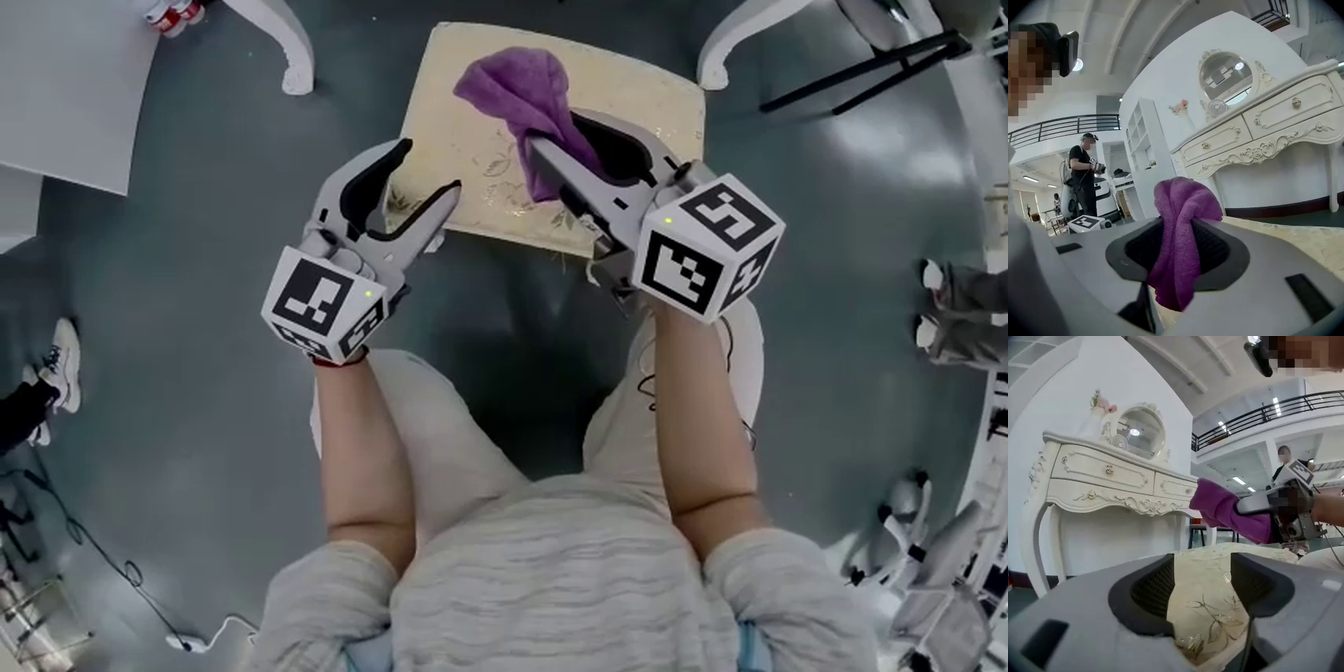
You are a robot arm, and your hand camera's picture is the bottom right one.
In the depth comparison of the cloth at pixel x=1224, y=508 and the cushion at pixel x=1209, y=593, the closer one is the cushion.
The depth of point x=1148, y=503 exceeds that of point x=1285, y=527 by 364 mm.
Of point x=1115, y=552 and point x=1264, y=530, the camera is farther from point x=1115, y=552.
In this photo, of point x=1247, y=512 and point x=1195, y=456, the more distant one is point x=1195, y=456.
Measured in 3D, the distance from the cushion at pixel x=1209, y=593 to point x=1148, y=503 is 436 mm.
